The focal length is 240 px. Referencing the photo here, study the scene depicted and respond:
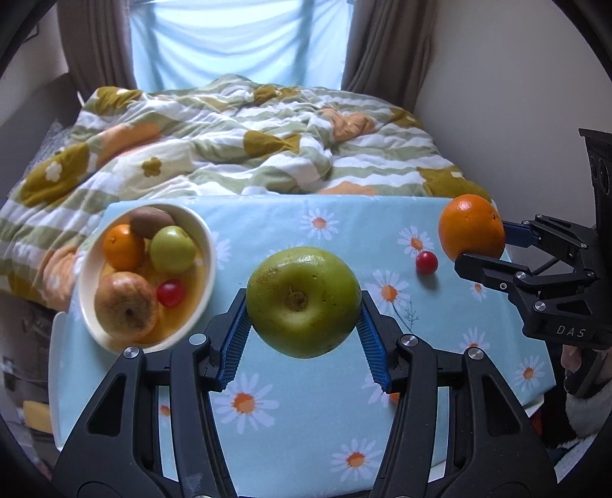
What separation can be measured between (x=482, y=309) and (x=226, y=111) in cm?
102.9

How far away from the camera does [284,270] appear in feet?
0.298

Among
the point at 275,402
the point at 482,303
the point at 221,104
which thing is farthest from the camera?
the point at 221,104

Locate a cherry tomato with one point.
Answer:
(427,262)

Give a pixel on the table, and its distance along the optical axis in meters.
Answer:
[306, 413], 0.184 meters

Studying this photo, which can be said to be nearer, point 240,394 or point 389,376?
point 389,376

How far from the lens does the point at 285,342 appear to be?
0.282 feet

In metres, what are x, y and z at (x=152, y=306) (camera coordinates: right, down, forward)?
(-0.147, 0.070, 0.187)

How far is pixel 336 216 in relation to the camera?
0.335 m

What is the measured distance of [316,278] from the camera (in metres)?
0.089

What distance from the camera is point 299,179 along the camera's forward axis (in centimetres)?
56.4

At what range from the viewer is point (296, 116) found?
0.846m

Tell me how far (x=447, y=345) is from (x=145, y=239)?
40.2 cm

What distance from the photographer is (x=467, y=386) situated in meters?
0.049

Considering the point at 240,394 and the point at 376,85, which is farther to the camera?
the point at 376,85

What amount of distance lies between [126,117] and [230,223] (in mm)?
767

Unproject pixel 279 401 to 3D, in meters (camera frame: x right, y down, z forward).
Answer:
(-0.024, 0.165, 0.189)

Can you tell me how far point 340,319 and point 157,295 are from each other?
0.688 ft

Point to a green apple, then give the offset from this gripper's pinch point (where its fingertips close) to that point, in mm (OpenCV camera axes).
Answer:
[303,301], offset (0, -9, -43)

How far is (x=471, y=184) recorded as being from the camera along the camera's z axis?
55.4 cm
